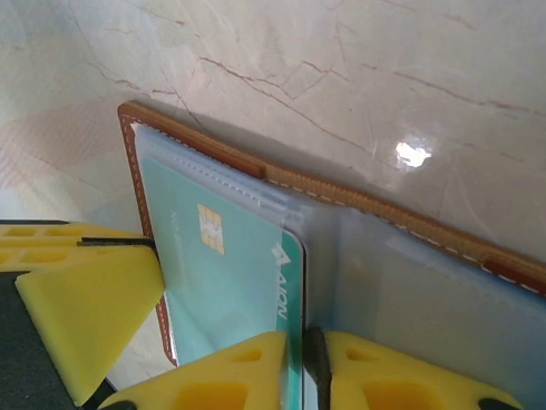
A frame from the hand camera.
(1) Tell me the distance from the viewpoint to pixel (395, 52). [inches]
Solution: About 2.4 inches.
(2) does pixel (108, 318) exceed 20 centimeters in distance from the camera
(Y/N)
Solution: N.
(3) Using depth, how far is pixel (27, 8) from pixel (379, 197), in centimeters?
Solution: About 13.3 centimeters.
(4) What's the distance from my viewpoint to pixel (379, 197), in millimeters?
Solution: About 75 millimeters.
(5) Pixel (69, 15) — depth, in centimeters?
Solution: About 12.4 centimeters.
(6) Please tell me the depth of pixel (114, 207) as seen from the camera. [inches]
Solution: About 6.3 inches.
